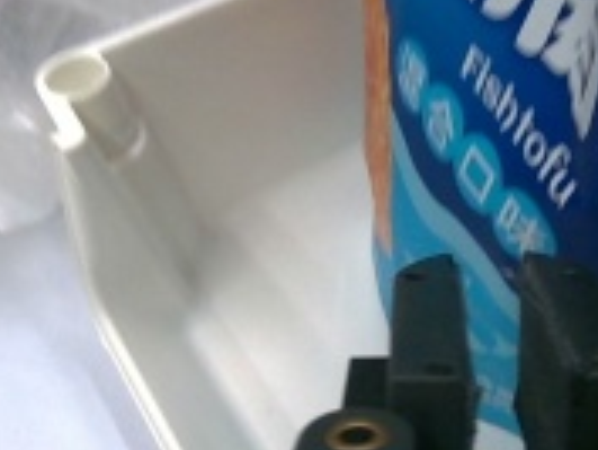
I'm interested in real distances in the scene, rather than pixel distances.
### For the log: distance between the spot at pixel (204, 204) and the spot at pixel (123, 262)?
roughly 0.048 meters

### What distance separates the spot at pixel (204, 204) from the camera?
roughly 0.264 meters

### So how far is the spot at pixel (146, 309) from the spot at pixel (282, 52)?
roughly 0.091 meters

